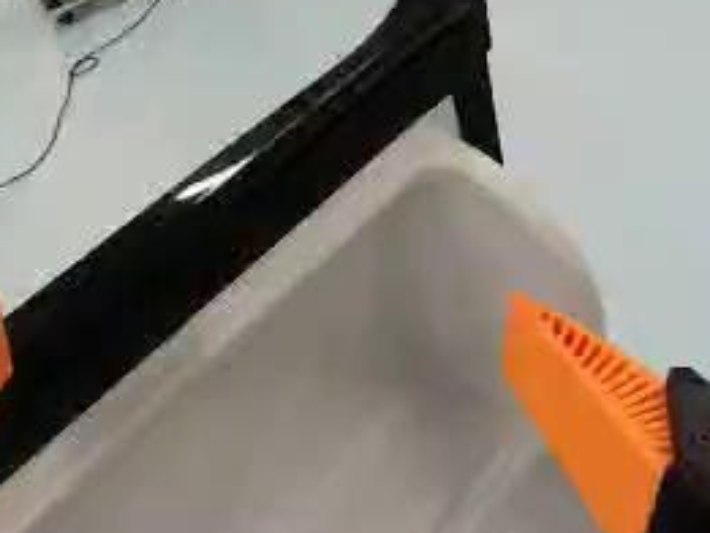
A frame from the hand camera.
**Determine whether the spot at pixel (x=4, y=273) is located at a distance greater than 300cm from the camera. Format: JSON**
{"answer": false}

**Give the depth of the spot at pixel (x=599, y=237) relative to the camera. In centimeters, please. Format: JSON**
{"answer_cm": 120}

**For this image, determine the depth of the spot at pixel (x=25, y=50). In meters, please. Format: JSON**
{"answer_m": 2.46}

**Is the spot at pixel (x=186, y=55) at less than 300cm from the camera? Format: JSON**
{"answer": true}

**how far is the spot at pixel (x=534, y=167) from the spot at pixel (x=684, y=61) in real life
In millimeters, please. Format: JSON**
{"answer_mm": 438}

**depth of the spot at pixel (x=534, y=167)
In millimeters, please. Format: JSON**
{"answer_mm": 1350}

